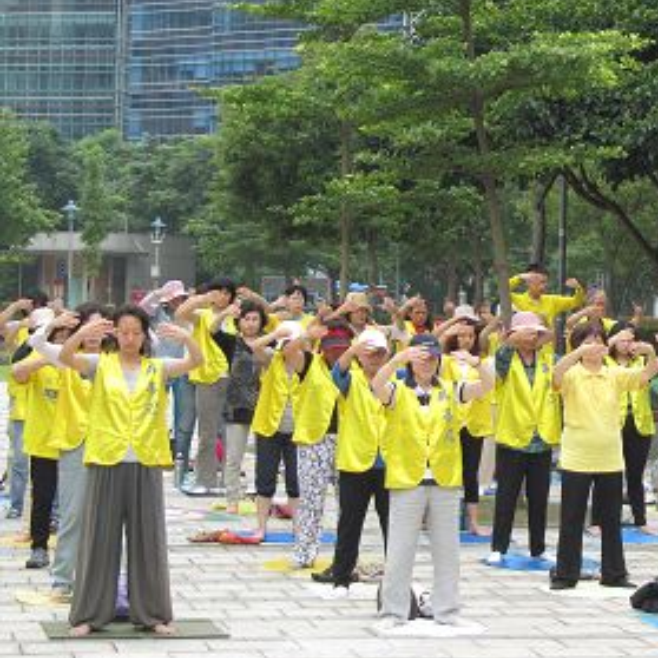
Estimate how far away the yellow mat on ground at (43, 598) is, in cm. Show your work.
Edges: (15, 595), (70, 598)
True size: about 34.4 cm
Size in the image = sqrt((70 - 15)^2 + (598 - 595)^2) = 55 px
Focal length: about 1910 px
Depth = focal length * true size / size in the image = 1910 * 34.4 / 55 = 1194.6 cm
